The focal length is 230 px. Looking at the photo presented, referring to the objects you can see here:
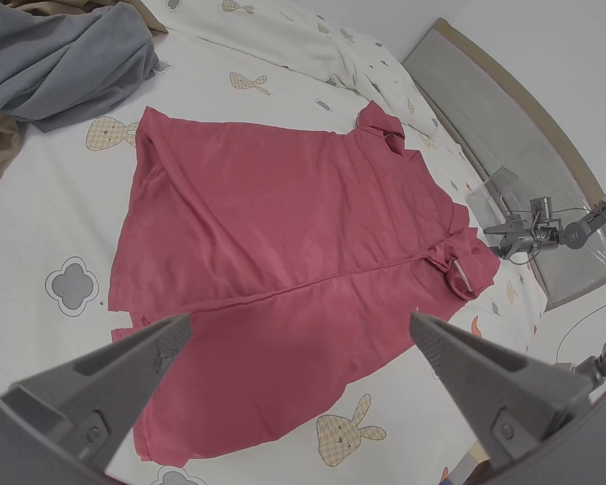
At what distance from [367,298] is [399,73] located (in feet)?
3.01

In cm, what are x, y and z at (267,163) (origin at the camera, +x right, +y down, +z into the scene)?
(-4.7, -10.3, 29.0)

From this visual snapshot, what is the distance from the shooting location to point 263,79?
392 millimetres

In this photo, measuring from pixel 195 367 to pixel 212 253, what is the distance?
98 millimetres

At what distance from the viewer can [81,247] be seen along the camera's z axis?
156 mm

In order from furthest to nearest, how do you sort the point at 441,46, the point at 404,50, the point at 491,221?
the point at 404,50 > the point at 441,46 > the point at 491,221

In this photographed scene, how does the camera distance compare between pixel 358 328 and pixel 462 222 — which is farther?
pixel 462 222

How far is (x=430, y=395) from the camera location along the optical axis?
26.7 cm

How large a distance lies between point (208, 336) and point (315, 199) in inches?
8.14

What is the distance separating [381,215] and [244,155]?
0.738ft

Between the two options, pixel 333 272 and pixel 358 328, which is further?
pixel 333 272

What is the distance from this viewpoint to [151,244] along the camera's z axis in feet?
0.60

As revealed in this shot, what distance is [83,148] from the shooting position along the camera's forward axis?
180 millimetres

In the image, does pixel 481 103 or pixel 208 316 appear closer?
pixel 208 316

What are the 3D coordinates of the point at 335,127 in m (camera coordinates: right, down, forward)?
(0.067, -0.227, 0.429)

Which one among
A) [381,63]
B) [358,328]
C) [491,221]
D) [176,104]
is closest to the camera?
[358,328]

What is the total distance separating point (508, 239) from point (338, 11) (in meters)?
1.09

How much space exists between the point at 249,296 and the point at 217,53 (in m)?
0.47

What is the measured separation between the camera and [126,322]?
0.520 feet

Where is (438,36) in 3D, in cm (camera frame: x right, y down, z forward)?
(76.3, -108.2, 85.5)

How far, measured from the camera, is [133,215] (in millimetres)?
182

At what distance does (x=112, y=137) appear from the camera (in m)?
0.20

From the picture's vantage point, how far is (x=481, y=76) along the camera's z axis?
76.0 cm
